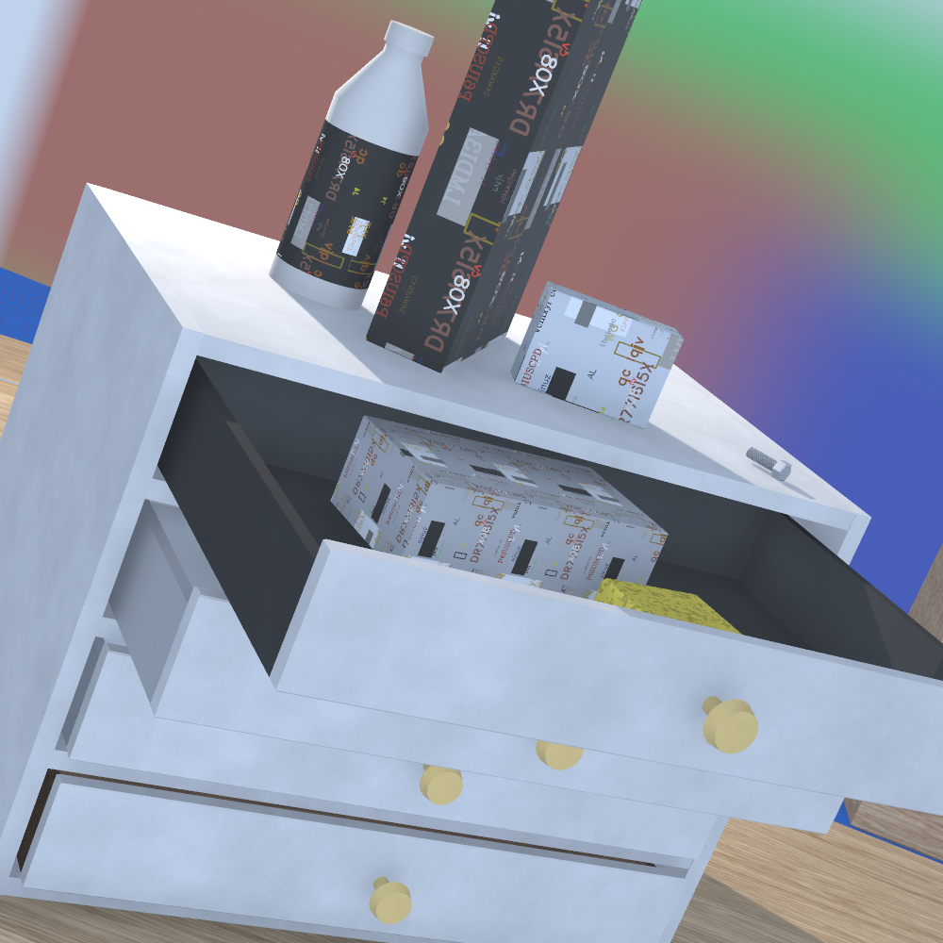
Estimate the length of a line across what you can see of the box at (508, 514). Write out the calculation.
True size: about 19.8 cm
Opposite edges: (340, 475), (660, 550)
Size in pixels = sqrt((660 - 340)^2 + (550 - 475)^2) = 329 px
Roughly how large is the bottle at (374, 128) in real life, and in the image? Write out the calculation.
True size: about 18.6 cm
Opposite edges: (311, 299), (413, 27)
Size in pixels = sqrt((413 - 311)^2 + (299 - 27)^2) = 290 px
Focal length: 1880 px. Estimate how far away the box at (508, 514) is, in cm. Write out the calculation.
Depth = focal length * true size / size in pixels = 1880 * 19.8 / 329 = 113.1 cm
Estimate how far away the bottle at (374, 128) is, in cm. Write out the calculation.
Depth = focal length * true size / size in pixels = 1880 * 18.6 / 290 = 120.6 cm
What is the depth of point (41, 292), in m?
5.699
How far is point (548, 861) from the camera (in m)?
1.260
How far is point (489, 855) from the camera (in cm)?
124.1
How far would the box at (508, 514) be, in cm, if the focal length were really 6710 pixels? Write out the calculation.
Depth = focal length * true size / size in pixels = 6710 * 19.8 / 329 = 403.8 cm
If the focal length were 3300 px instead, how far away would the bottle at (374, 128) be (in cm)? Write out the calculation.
Depth = focal length * true size / size in pixels = 3300 * 18.6 / 290 = 211.7 cm
